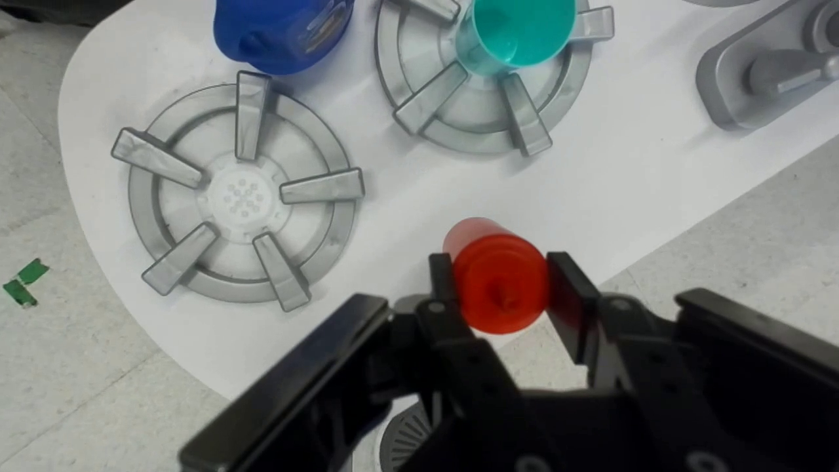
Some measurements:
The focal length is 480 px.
In a selfie-style mirrored version of this photo, is the grey toy burner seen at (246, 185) on the left side?
Answer:
no
Suppose the cup and the grey toy burner trade spots. Would the cup then be the one farther left in the image?
Answer:
yes
